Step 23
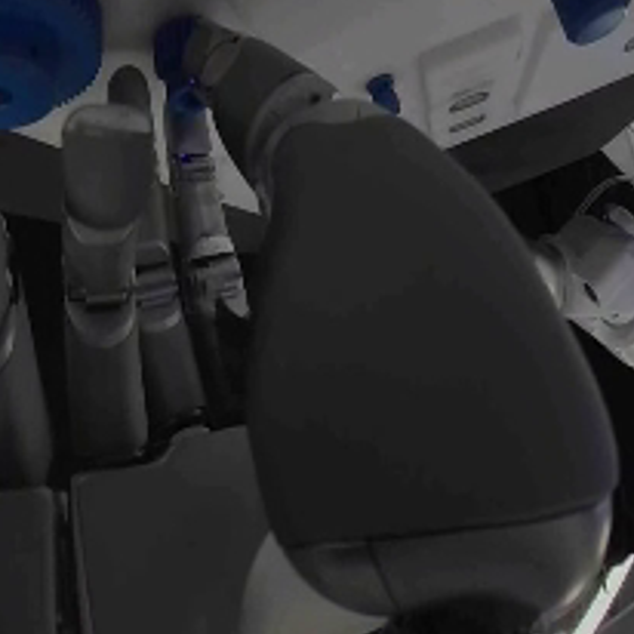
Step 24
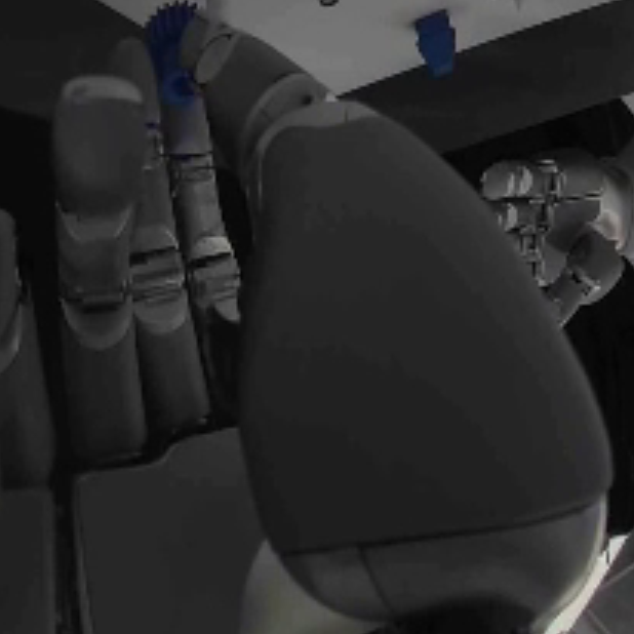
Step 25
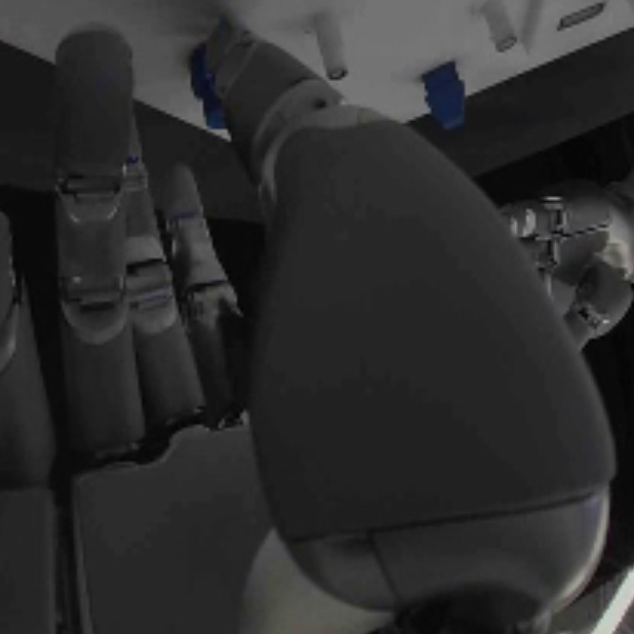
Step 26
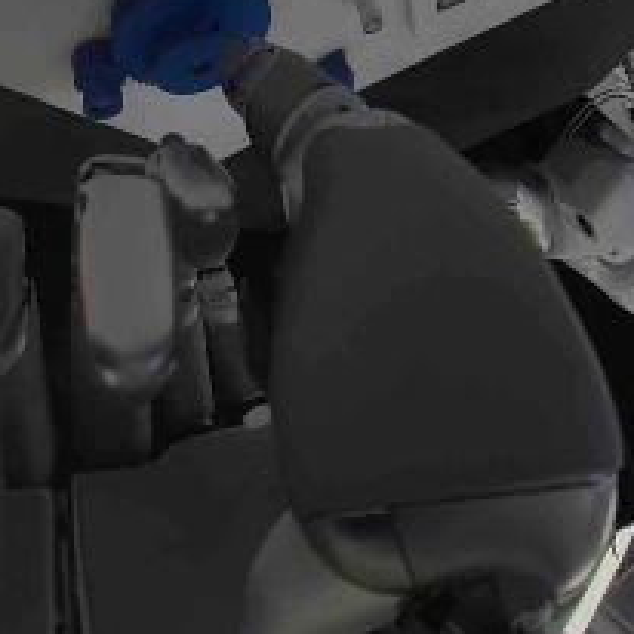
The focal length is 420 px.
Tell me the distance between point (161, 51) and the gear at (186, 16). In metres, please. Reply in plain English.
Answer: Going straight from point (161, 51) to the gear at (186, 16) covers 0.014 meters.
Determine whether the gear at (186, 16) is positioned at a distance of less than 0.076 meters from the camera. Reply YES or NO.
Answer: NO
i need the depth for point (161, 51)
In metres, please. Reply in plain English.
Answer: Point (161, 51) appears at a camera distance of 0.121 meters.
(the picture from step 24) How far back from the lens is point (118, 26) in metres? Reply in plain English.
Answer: Measured from the camera, point (118, 26) is 0.129 meters away.
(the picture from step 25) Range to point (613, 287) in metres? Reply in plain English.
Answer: Measured from the camera, point (613, 287) is 0.255 meters away.
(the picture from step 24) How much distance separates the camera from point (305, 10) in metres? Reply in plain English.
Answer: The z-distance from the camera to point (305, 10) is 0.158 meters.
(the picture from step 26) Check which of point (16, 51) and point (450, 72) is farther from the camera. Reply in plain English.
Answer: Of point (16, 51) and point (450, 72), the one with the larger depth is point (450, 72).
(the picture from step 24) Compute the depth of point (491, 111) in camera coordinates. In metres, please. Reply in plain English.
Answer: Along the camera's viewing axis, point (491, 111) is 0.415 meters out.
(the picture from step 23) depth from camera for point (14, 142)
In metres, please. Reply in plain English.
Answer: In camera coordinates, point (14, 142) has a depth of 0.140 meters.
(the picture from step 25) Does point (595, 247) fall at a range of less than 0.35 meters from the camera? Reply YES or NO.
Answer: YES
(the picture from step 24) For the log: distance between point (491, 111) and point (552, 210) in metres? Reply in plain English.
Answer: distance from point (491, 111) to point (552, 210) is roughly 0.212 meters
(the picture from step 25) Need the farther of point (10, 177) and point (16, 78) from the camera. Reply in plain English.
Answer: For point (10, 177) versus point (16, 78), the deeper object is point (10, 177).
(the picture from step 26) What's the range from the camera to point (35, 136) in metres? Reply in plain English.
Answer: Measured from the camera, point (35, 136) is 0.166 meters away.
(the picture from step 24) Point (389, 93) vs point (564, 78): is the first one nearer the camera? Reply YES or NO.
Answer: YES
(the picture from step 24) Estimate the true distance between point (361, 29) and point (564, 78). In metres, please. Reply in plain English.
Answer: Going straight from point (361, 29) to point (564, 78) covers 0.292 meters.
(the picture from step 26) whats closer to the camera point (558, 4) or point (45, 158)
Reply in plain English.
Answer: Between point (558, 4) and point (45, 158), the one more in the foreground is point (45, 158).
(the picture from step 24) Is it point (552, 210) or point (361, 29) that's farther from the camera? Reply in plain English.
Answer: Between point (552, 210) and point (361, 29), the one lying at greater depth is point (552, 210).
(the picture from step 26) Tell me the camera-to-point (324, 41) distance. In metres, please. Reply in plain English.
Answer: The camera is separated from point (324, 41) by 0.186 meters.
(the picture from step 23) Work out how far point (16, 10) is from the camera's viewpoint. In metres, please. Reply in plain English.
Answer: Point (16, 10) appears at a camera distance of 0.069 meters.
